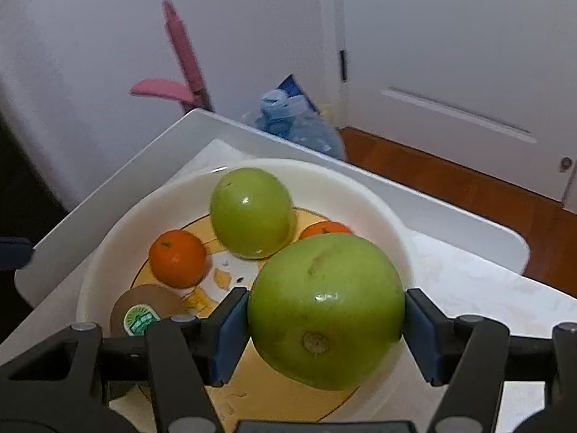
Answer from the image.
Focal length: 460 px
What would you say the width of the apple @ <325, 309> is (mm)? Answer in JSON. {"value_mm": 43}
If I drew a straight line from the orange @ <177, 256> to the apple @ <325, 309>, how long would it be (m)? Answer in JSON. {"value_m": 0.169}
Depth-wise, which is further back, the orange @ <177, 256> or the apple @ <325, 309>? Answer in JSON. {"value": "orange"}
